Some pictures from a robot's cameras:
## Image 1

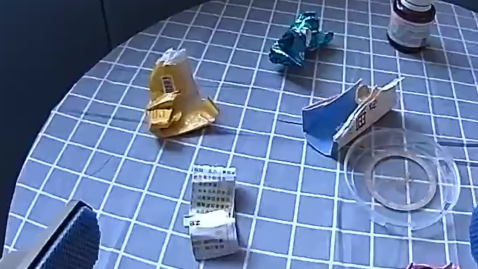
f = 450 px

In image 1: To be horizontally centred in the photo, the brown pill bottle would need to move left.
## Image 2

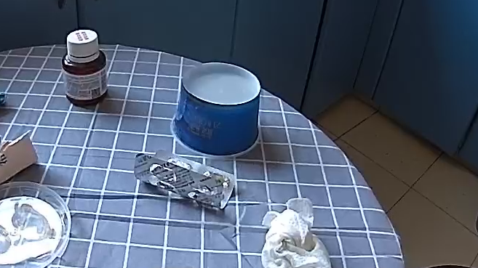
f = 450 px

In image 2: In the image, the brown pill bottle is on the left.
